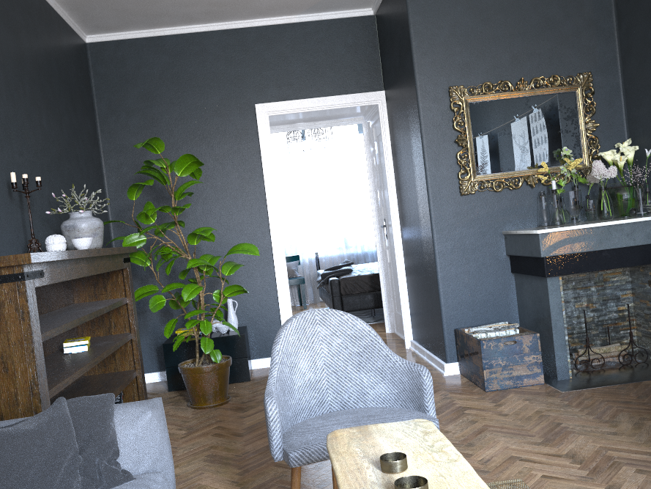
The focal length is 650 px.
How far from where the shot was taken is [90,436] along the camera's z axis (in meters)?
1.99

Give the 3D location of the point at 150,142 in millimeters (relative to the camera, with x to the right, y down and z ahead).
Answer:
(-1202, -698, 4444)

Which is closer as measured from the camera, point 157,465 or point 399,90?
point 157,465

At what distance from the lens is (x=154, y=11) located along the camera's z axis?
513cm

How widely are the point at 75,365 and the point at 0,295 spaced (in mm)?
853

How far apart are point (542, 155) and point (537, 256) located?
0.92 metres

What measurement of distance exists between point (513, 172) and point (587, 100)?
29.1 inches

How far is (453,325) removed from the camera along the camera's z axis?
465cm

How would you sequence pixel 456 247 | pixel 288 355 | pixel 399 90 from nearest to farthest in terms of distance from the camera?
1. pixel 288 355
2. pixel 456 247
3. pixel 399 90

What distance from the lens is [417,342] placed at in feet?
18.2

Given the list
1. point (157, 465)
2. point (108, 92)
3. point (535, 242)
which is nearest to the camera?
point (157, 465)

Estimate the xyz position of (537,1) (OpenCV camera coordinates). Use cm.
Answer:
(151, -173, 468)

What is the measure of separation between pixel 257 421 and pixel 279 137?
6.80m

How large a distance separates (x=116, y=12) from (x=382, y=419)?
406cm

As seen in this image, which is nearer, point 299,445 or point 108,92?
point 299,445

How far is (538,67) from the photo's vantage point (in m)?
4.69

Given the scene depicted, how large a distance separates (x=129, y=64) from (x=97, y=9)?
26.1 inches

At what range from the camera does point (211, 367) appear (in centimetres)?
441

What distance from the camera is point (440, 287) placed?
4645mm

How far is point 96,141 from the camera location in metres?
5.45

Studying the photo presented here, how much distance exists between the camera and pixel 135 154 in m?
5.56

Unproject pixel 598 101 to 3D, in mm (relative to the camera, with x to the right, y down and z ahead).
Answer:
(1964, -1026, 4730)

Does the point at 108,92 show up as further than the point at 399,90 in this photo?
Yes
